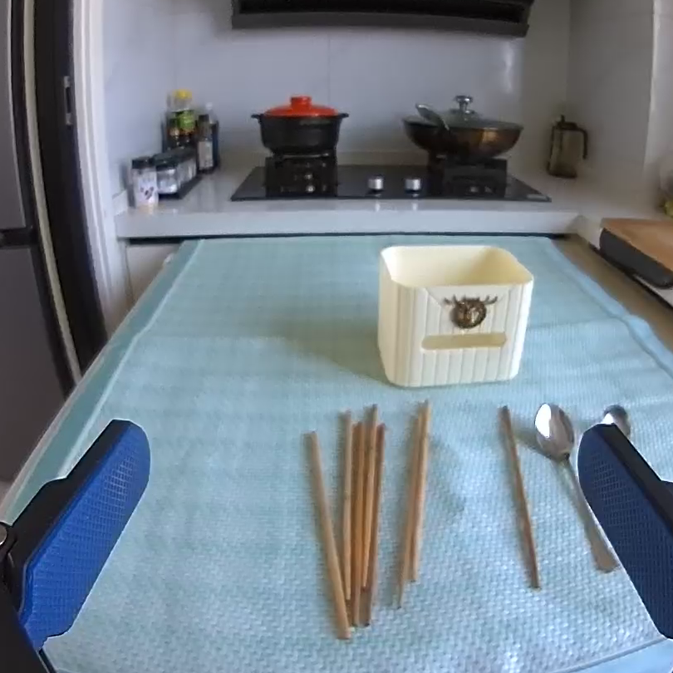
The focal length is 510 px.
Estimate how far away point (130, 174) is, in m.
1.11
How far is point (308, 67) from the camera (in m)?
1.48
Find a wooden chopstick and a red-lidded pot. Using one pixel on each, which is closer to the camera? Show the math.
Wooden chopstick: pixel (519, 489), depth ≈ 41.4 cm
Red-lidded pot: pixel (302, 125), depth ≈ 121.0 cm
Depths: 41.4 < 121.0
Closer to the camera: wooden chopstick
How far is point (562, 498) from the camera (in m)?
0.40
